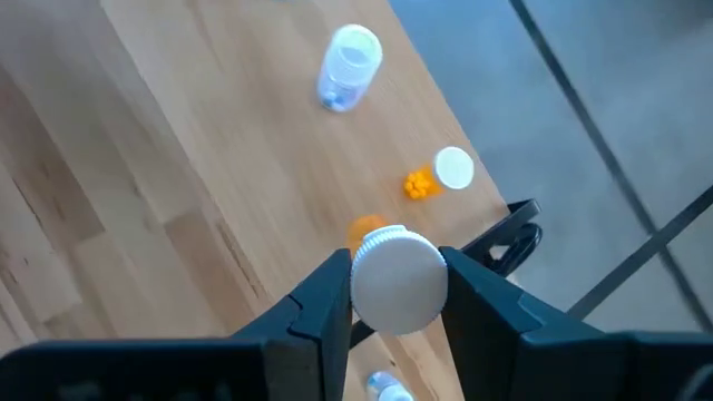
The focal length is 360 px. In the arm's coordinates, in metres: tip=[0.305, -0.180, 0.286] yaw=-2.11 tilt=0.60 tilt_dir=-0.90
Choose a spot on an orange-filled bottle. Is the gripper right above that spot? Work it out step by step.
Orange-filled bottle: at (438, 174)
Where the gripper would land: (399, 262)
Offset right in the picture ≈ 0.056 m
Offset up in the picture ≈ 0.054 m
Picture right, in the arm's axes = (cos(yaw), sin(yaw)) = (cos(-2.11), sin(-2.11)) = (-0.513, -0.858)
Picture up, in the arm's axes = (-sin(yaw), cos(yaw)) = (0.858, -0.513)
Move = offset right × picture right + offset up × picture up = 0.056 × (-0.513, -0.858) + 0.054 × (0.858, -0.513) = (0.018, -0.076) m
Target = tip + move = (0.305, -0.180) + (0.018, -0.076) = (0.323, -0.256) m
Length of the move = √(0.018² + (-0.076)²) = 0.078 m
Lined up (within 0.02 m)? 0.078 ≥ 0.02, so no
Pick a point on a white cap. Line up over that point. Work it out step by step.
White cap: at (398, 280)
Where the gripper would land: (399, 262)
Offset right in the picture ≈ -0.005 m
Offset up in the picture ≈ -0.005 m
Picture right, in the arm's axes = (cos(yaw), sin(yaw)) = (cos(-2.11), sin(-2.11)) = (-0.513, -0.858)
Picture up, in the arm's axes = (-sin(yaw), cos(yaw)) = (0.858, -0.513)
Move = offset right × picture right + offset up × picture up = -0.005 × (-0.513, -0.858) + (-0.005) × (0.858, -0.513) = (-0.002, 0.007) m
Target = tip + move = (0.305, -0.180) + (-0.002, 0.007) = (0.303, -0.173) m
Length of the move = √((-0.002)² + 0.007²) = 0.007 m
Lined up before moving (within 0.02 m)? 0.007 < 0.02, so yes
